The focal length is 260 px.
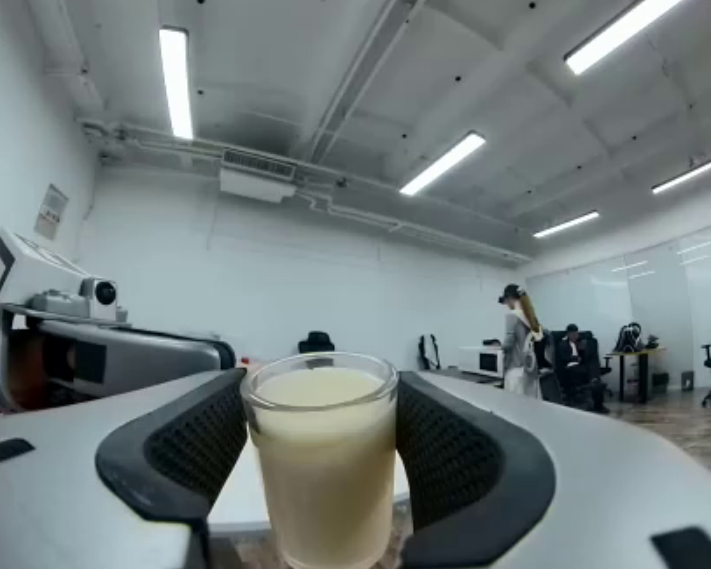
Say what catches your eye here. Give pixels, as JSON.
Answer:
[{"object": "clear glass cup", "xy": [321, 477]}]

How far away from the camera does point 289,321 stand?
349.1cm

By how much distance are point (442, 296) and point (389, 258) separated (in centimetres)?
124.9

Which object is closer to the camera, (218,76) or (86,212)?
(218,76)

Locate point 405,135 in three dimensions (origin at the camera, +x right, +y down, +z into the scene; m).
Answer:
(0.705, -1.934, 3.152)

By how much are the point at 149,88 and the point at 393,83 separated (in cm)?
260.2

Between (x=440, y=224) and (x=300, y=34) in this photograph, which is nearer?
(x=300, y=34)

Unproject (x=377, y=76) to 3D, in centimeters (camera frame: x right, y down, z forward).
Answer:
(28.7, -212.9, 224.2)

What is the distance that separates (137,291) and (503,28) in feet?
15.82

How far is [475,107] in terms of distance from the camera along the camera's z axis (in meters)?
2.62

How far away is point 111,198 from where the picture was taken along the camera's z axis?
250.7 centimetres

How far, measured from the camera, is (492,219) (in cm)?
432.5

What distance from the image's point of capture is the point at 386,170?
12.879ft

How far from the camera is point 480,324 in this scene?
508.6cm

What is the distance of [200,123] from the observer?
2482 mm

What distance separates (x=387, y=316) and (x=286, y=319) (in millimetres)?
1590

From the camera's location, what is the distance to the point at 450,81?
2.27 meters

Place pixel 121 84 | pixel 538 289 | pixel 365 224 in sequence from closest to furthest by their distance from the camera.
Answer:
pixel 121 84, pixel 365 224, pixel 538 289
